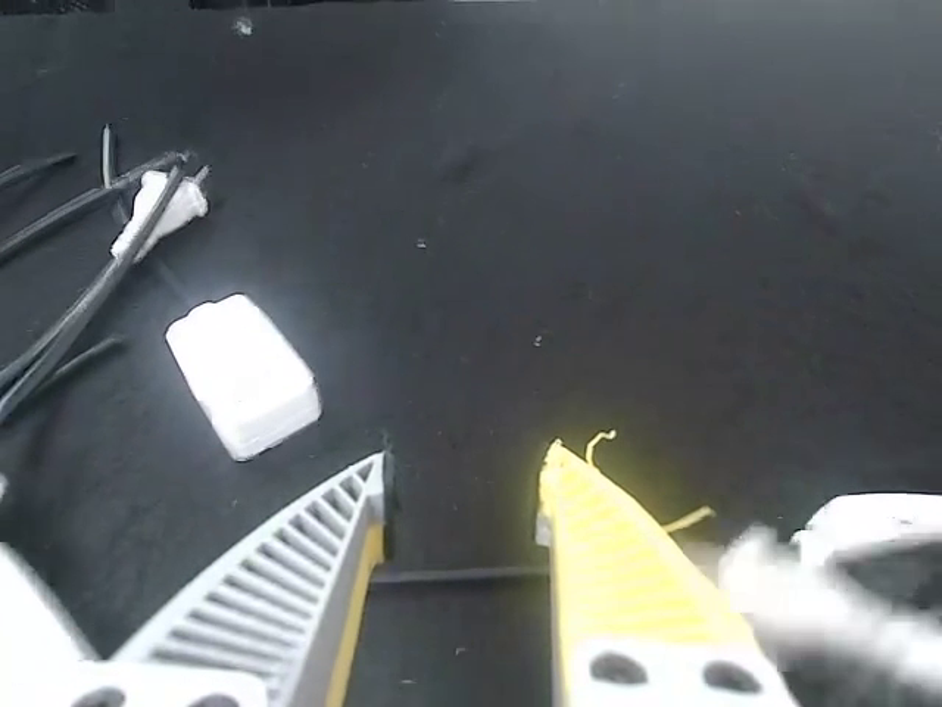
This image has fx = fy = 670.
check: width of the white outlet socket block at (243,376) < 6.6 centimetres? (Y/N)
Y.

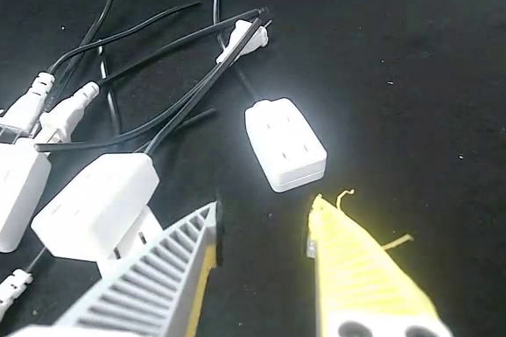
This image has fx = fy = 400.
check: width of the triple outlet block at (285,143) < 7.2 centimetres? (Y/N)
Y.

